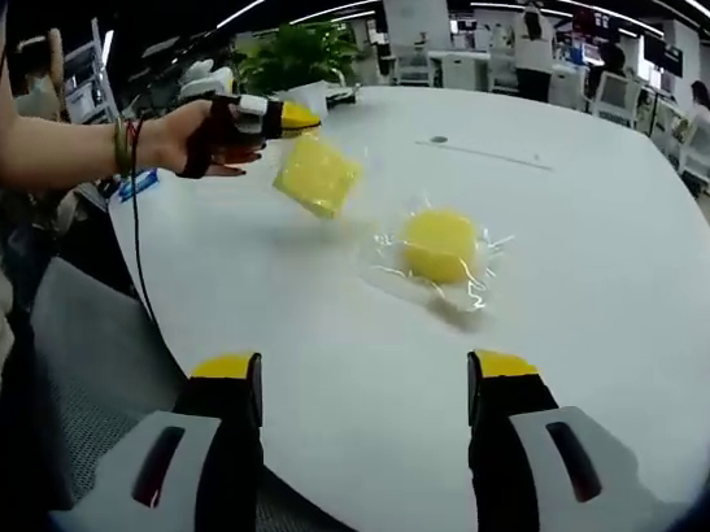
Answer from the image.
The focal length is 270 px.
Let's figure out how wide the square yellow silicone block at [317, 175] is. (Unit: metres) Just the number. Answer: 0.086
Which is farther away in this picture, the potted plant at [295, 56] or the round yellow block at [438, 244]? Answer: potted plant
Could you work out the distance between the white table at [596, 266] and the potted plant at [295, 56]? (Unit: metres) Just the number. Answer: 0.818
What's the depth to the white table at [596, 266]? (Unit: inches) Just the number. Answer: 9.6
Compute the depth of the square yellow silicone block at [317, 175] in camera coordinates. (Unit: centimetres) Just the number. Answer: 31.5
